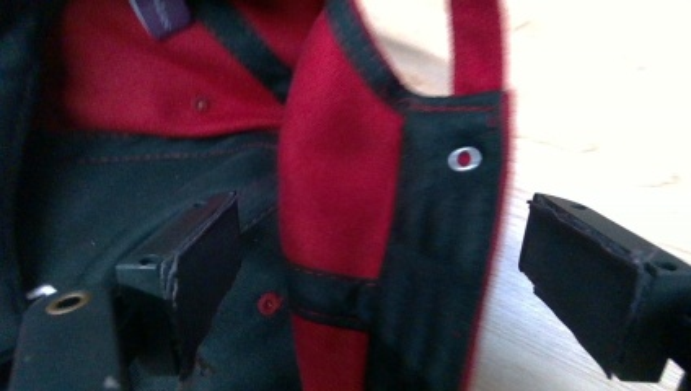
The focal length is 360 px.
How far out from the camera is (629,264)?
0.063m

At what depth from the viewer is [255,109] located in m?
0.156

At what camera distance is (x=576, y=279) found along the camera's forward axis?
0.252 ft

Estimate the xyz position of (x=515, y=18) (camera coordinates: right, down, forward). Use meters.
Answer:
(0.090, -0.093, 0.185)

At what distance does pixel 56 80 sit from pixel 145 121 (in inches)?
1.51

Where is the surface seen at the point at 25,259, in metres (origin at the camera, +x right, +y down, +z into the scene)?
(-0.109, 0.022, 0.120)

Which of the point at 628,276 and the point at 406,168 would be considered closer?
the point at 628,276

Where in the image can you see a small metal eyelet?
[463,157]

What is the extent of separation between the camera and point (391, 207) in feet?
0.374

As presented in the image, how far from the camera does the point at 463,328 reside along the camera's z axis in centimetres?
10.7

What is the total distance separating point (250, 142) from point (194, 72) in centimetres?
3.5

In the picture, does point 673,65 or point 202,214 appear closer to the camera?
point 202,214

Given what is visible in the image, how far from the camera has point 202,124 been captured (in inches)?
5.92

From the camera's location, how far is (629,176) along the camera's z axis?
0.483 feet

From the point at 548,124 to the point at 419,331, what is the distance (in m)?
0.115

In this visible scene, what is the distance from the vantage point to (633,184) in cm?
14.6

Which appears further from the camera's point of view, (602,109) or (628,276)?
(602,109)

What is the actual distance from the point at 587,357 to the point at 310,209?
107 millimetres
